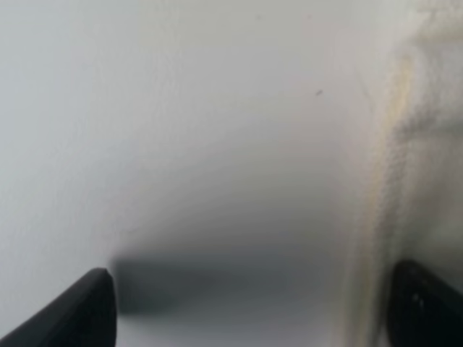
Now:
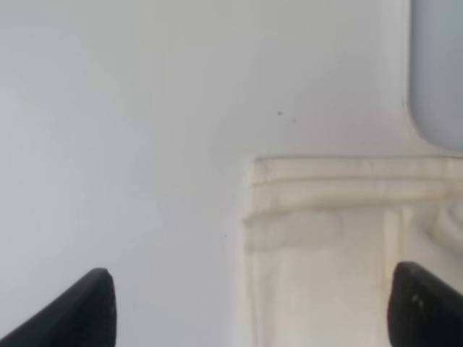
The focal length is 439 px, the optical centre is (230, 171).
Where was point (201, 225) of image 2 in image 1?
[278, 71]
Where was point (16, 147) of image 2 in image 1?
out of view
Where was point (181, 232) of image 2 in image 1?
[231, 85]
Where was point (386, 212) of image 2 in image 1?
out of view
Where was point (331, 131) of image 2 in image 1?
out of view
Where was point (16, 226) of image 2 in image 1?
out of view
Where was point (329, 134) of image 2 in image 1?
out of view
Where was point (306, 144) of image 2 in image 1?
out of view
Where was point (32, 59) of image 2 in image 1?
out of view
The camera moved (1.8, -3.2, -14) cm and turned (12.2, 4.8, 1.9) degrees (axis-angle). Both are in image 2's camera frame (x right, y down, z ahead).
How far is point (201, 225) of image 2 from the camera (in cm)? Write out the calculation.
Match in image 1: (278, 71)
Lens distortion: small
With the camera's turn undone = (278, 71) rotated by (-12.2, -4.8, -1.9) degrees = (238, 166)
Disparity in y = 166 - 225 = -59 px
Pixels from centre = 166 - 171 = -5 px
Depth = (focal length * move down - pixels from centre * move ahead) / disparity = (439 * (-3.2) - (-5) * (-14)) / (-59) = (-1404.8 - 70) / (-59) = -1474.8 / (-59) = 25.0 cm
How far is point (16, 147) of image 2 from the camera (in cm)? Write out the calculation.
Match in image 1: out of view, so can't triangulate
Depth by eye ~ 23.6 cm
